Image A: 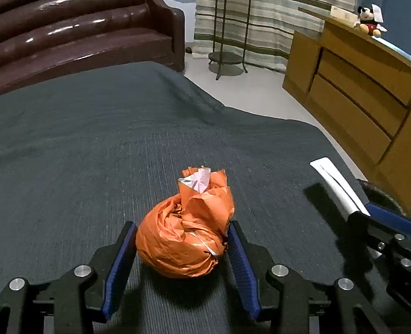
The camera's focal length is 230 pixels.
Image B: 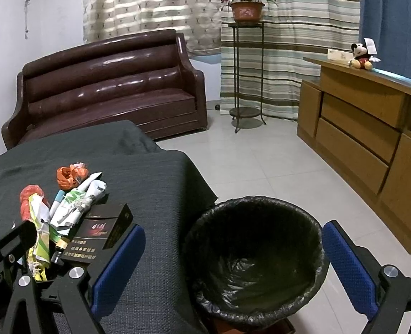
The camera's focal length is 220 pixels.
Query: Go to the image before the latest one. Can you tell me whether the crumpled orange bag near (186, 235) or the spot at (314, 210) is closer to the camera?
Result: crumpled orange bag near (186, 235)
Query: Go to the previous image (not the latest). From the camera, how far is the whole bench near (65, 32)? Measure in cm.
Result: 129.6
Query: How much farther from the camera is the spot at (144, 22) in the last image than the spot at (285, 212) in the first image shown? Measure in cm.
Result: 167.0
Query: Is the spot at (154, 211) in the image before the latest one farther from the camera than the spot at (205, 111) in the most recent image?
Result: No.
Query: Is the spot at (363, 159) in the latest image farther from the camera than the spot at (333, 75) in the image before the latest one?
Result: No.
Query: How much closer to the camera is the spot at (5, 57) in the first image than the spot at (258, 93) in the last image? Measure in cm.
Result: 89.7
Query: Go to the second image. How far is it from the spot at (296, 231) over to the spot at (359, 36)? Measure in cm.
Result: 171.4
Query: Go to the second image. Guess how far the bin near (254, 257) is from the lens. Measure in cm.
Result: 42.6
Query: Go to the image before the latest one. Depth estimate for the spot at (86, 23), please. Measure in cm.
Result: 136.1
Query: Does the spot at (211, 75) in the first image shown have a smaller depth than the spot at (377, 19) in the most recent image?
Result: No.
